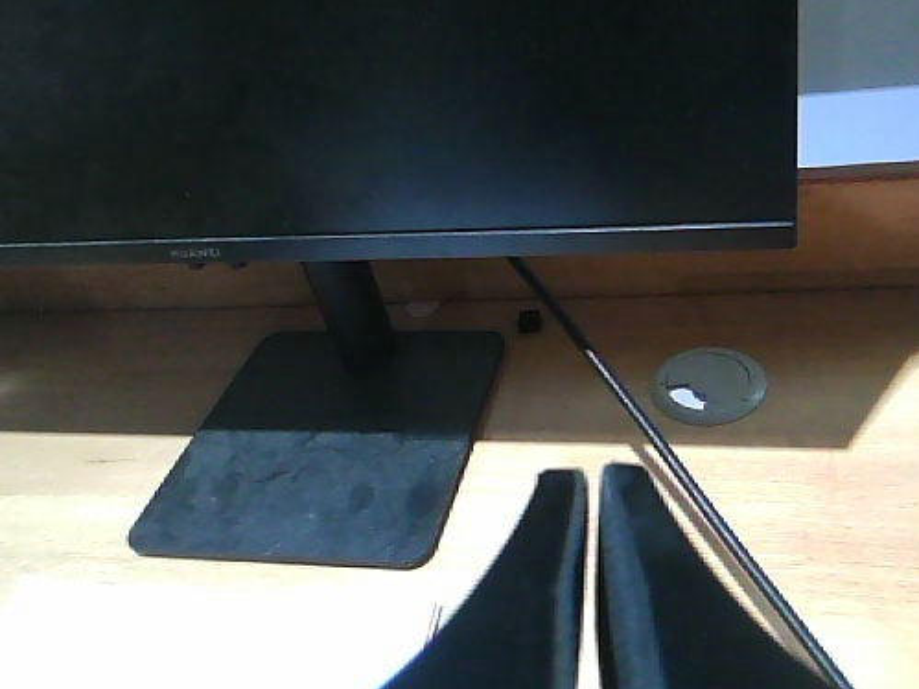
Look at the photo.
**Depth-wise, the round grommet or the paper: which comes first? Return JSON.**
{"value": "paper"}

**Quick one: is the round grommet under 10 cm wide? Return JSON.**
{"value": true}

